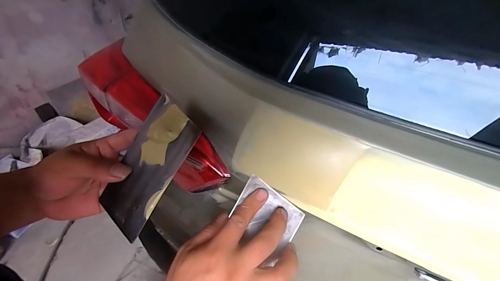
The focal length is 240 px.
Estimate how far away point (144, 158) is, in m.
0.236
